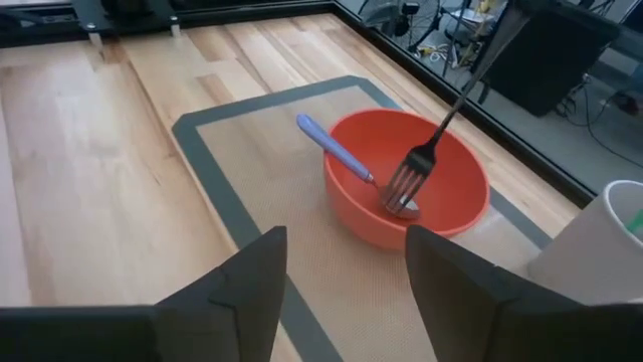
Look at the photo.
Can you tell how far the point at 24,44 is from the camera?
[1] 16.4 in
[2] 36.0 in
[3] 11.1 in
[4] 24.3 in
1
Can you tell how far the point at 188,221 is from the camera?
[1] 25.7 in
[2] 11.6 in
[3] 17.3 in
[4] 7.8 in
2
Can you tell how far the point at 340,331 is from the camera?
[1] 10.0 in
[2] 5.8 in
1
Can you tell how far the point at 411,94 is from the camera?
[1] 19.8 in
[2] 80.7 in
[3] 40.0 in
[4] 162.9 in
1
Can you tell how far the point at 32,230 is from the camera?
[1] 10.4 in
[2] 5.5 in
1
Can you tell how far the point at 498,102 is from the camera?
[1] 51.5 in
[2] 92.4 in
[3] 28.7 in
2
